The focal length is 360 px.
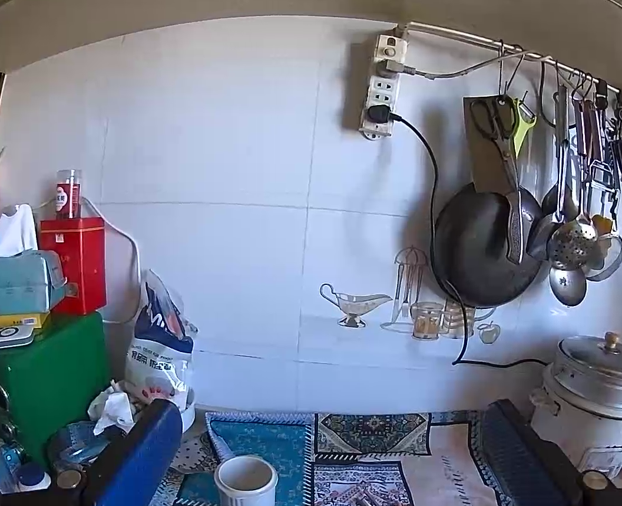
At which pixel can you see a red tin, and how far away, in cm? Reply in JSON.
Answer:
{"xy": [75, 265], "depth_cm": 59.3}

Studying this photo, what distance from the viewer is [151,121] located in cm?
64.0

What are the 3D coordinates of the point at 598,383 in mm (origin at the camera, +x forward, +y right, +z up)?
(438, 487, -203)

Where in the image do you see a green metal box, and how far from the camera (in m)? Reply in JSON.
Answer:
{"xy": [56, 373], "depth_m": 0.483}

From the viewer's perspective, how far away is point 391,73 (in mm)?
557

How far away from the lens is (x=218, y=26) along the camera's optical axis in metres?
0.61

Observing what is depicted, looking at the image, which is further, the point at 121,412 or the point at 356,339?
the point at 356,339

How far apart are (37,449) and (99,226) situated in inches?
17.42

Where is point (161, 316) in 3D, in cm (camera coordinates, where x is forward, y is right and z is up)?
(56.4, -25.2, -10.1)

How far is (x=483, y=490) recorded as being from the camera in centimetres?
50.2

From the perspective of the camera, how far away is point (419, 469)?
1.904 ft

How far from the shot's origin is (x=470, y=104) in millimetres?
545

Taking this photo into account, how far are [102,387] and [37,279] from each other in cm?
26.7

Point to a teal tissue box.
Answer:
[10, 283]

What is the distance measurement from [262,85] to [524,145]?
51.0 centimetres

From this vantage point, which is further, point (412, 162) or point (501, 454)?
point (412, 162)

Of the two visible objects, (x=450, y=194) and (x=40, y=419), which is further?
(x=450, y=194)

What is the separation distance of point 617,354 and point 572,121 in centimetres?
45.2

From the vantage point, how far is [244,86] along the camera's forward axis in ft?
2.04

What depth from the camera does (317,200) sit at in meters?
0.64

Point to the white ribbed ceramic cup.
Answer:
(245, 491)
